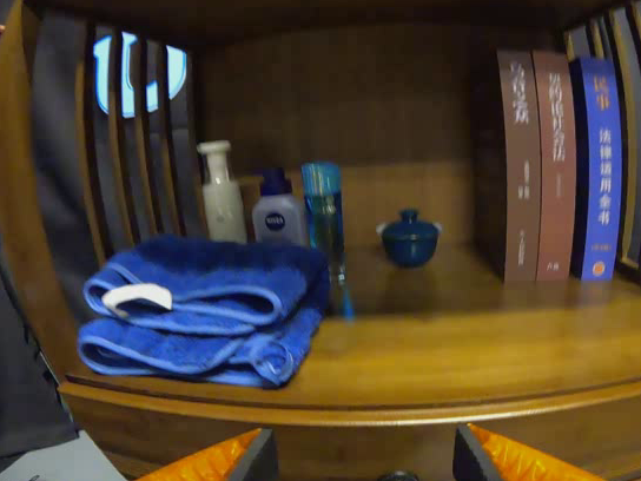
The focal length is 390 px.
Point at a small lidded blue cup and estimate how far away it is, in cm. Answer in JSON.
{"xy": [410, 238], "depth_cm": 41.5}
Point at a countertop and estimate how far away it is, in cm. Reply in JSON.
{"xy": [499, 338], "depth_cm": 27.7}
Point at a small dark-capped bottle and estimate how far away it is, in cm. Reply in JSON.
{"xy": [278, 209], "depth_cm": 42.4}
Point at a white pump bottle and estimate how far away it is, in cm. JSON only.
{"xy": [220, 191], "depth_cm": 39.8}
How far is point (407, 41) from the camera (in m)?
0.429
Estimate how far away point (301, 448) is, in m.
0.218
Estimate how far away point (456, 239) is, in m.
0.537
